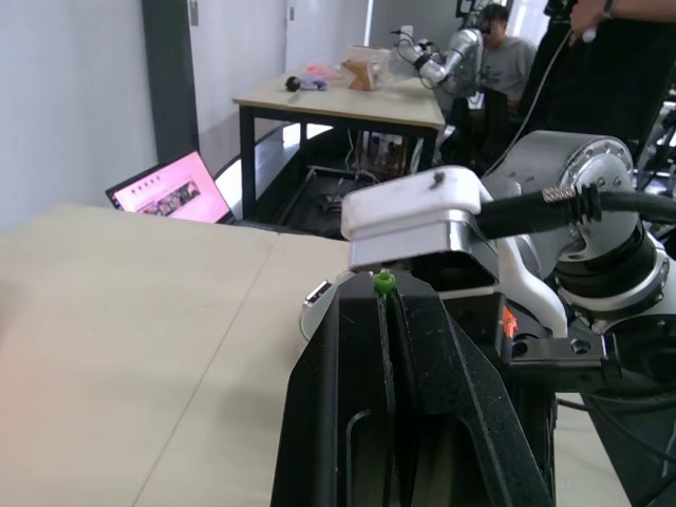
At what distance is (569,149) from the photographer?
0.22 metres

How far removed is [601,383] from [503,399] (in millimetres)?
95

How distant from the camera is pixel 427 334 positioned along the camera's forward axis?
0.07 meters

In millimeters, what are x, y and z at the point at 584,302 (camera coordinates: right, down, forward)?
(165, 34, 278)

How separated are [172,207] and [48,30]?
1.397 ft

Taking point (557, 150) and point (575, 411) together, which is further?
point (575, 411)

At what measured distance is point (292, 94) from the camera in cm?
153.1

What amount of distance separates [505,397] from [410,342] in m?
0.02

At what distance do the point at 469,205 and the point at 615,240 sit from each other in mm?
180

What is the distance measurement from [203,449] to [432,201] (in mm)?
323

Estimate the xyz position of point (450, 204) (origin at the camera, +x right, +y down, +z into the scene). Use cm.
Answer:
(3.1, -1.3, 11.6)

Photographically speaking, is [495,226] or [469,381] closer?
[469,381]

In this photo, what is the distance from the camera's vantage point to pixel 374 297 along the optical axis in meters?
0.08

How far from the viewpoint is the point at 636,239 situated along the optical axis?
0.818ft

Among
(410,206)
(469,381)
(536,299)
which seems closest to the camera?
(469,381)

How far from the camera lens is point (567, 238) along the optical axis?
0.24 meters

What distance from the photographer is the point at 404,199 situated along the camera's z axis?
0.402 ft

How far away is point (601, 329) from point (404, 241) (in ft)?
0.78

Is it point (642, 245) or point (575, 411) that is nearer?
point (642, 245)

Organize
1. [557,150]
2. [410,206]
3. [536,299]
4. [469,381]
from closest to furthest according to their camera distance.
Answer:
[469,381] → [410,206] → [536,299] → [557,150]

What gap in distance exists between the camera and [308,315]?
15.57 inches

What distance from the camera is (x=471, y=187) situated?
0.394 ft

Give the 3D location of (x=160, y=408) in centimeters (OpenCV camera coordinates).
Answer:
(-16.4, 14.2, 37.7)
